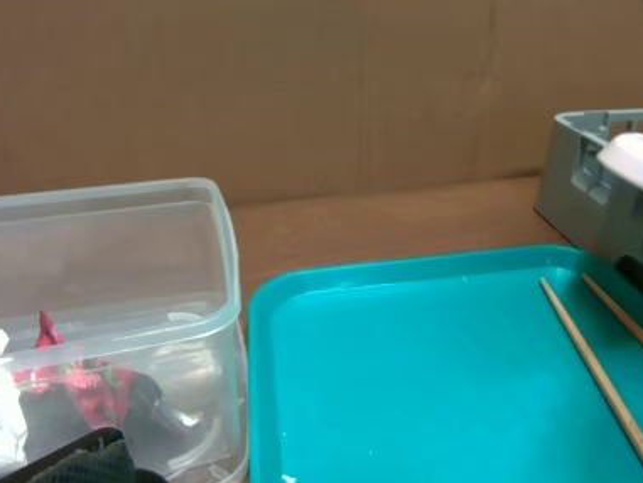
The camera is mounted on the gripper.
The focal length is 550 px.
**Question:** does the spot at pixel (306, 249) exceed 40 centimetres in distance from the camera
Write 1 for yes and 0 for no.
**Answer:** 1

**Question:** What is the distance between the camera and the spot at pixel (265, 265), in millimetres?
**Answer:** 499 millimetres.

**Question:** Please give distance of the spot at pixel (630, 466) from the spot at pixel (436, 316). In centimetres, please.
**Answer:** 17.1 centimetres.

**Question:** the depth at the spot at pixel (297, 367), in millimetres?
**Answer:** 370 millimetres.

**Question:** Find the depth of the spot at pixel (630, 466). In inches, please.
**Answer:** 10.8 inches.

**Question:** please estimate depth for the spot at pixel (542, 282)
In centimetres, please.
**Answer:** 43.7 centimetres.

